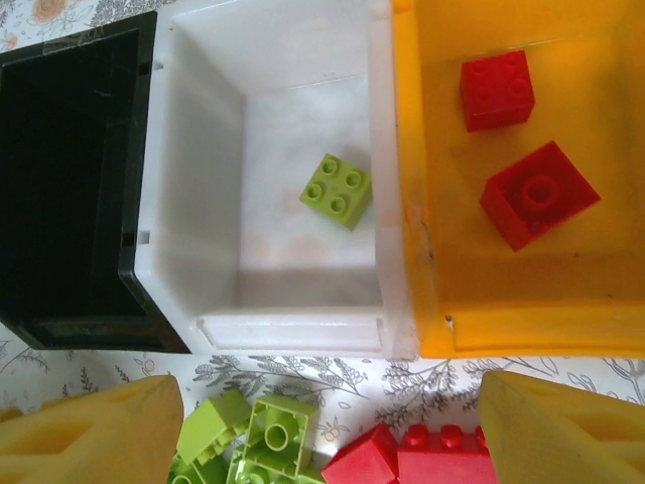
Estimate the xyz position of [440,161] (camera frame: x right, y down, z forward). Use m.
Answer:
(0.065, -0.045, 0.220)

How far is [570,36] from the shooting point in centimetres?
21.0

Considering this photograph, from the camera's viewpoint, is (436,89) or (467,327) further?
(436,89)

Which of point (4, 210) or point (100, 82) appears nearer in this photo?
point (4, 210)

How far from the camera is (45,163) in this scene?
10.10 inches

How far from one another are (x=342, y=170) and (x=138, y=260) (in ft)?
0.371

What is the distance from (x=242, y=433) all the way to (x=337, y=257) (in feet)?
0.361

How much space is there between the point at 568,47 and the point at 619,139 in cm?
5.8

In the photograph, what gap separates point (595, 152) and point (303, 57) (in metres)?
0.166

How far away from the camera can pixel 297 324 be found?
187 mm

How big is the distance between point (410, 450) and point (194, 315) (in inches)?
4.81

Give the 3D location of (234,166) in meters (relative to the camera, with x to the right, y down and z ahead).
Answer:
(-0.058, -0.048, 0.252)

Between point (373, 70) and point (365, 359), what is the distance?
14.8 cm

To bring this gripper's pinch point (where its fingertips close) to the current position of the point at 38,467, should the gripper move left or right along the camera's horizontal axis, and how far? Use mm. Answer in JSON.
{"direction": "left", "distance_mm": 43}

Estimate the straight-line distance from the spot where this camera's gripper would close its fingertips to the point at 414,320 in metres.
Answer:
0.078

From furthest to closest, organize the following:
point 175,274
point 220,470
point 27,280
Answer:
point 27,280, point 220,470, point 175,274

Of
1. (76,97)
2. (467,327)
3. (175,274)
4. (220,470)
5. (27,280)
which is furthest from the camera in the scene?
(76,97)

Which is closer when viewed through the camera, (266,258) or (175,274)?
(175,274)

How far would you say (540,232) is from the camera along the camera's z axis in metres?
0.164

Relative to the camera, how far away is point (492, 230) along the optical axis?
0.678 feet

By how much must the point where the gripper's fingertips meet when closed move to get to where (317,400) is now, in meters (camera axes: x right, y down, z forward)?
(-0.005, 0.054, 0.129)

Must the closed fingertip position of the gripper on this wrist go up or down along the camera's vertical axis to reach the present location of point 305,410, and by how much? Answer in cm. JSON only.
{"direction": "down", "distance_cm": 5.3}

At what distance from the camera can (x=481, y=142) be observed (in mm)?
216

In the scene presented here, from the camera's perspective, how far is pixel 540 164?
16.8 centimetres

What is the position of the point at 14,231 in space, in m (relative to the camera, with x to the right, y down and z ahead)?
(-0.188, -0.006, 0.235)

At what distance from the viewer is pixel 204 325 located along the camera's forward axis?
201 mm

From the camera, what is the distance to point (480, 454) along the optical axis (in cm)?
16.6
